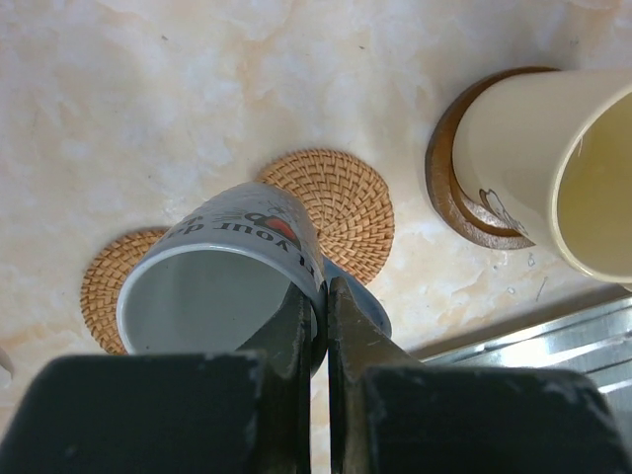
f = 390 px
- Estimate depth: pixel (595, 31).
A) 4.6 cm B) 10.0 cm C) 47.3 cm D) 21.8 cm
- D
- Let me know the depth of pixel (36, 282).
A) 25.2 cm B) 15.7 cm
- A
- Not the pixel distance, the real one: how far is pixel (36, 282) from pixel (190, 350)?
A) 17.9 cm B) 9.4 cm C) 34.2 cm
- A
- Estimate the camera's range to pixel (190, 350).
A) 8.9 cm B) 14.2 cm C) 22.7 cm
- B
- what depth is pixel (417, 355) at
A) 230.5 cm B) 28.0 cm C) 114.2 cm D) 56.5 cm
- B
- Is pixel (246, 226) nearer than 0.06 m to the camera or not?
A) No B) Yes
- A
